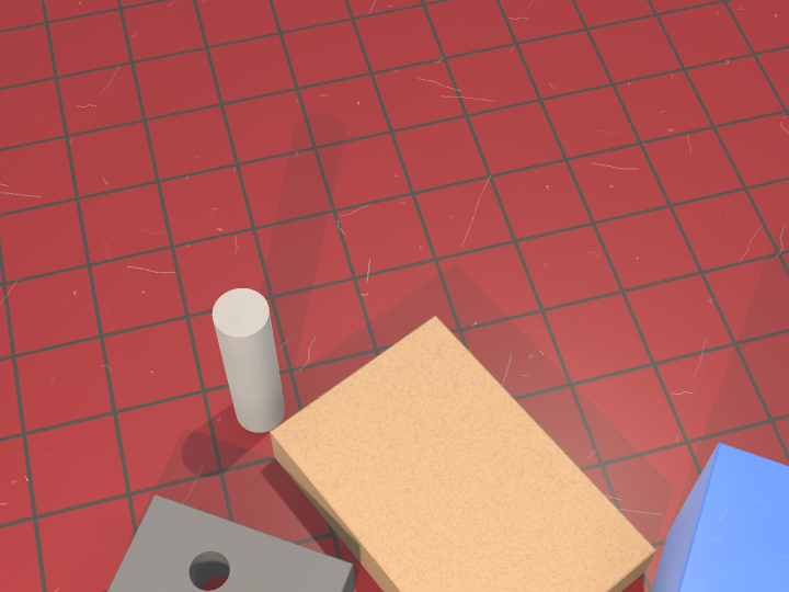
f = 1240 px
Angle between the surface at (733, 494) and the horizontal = 0 degrees
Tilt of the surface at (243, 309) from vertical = 90 degrees
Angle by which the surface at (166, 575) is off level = 0 degrees
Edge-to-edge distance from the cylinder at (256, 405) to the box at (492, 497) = 1.2 cm
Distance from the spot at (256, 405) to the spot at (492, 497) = 10.8 cm
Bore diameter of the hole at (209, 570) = 1.6 cm
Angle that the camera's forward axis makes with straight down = 31 degrees
